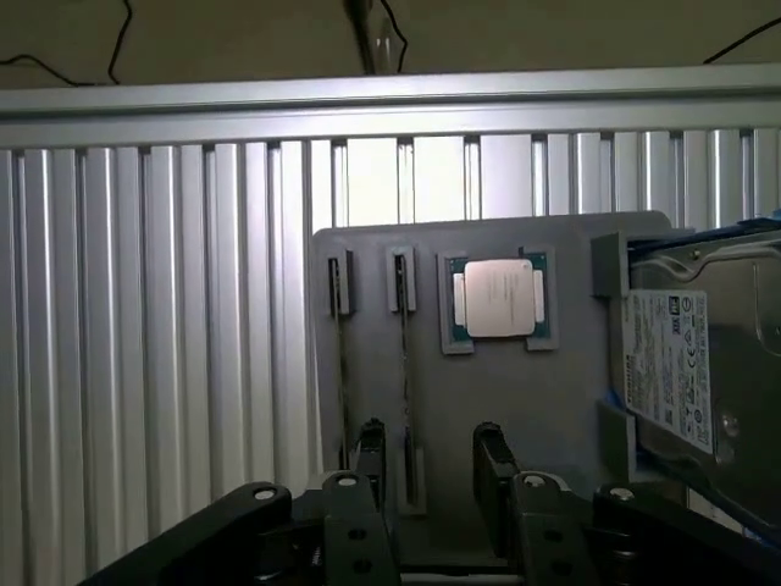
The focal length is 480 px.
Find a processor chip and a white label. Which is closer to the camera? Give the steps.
Processor chip: pixel (497, 297), depth ≈ 26.0 cm
White label: pixel (664, 368), depth ≈ 20.6 cm
Compare the depths: 20.6 < 26.0
Answer: white label
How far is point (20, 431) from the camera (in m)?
0.297
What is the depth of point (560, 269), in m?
0.272
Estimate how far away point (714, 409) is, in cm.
17.3
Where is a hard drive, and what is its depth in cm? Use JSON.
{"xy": [746, 318], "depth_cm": 15.4}
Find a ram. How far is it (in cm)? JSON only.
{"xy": [403, 391], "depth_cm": 27.6}
